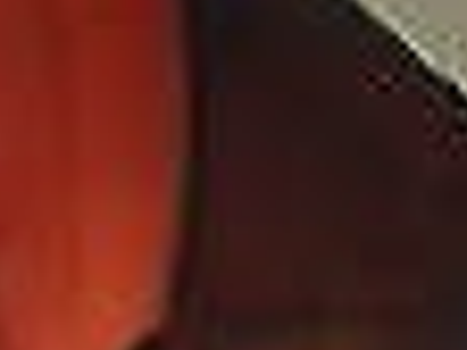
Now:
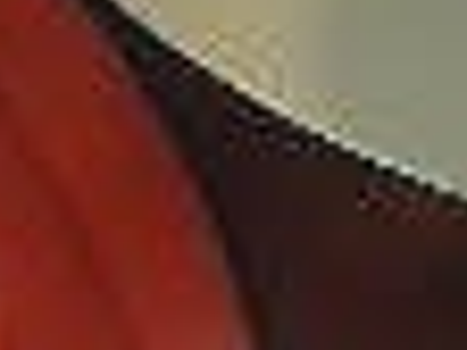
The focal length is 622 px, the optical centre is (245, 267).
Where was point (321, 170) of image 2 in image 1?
[308, 67]
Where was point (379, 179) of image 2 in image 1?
[360, 95]
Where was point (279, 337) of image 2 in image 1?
[210, 212]
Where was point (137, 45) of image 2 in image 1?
out of view
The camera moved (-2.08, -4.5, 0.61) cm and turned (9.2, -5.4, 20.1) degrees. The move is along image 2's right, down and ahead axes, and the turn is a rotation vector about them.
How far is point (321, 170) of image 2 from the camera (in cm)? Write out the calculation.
In image 1: (308, 67)
Lens distortion: too large to triangulate
Depth by eye ~ 107.0 cm
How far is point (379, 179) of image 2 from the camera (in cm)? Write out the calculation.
In image 1: (360, 95)
Lens distortion: too large to triangulate
Depth by eye ~ 104.1 cm
